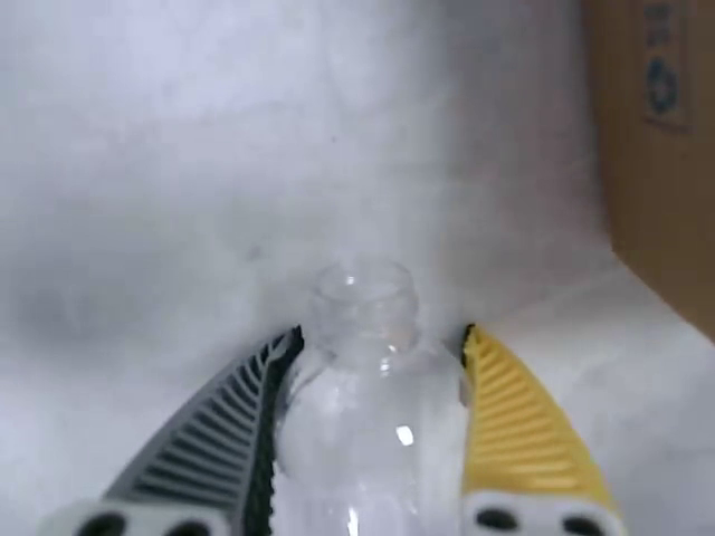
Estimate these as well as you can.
Question: Distance of pixel (517, 517) relative to pixel (497, 384) in cm?
Answer: roughly 3.2 centimeters

Question: Distance of pixel (351, 233) relative to pixel (396, 235) in cm?
Answer: roughly 1.0 centimeters

Question: Distance of pixel (515, 287) relative to pixel (234, 80) in cm?
Answer: roughly 7.8 centimeters

Question: What depth would a depth sensor at the camera report for pixel (497, 384) in cm?
Answer: roughly 10.3 centimeters

Question: Say the depth of pixel (515, 287). In cm, please.
Answer: roughly 12.1 centimeters

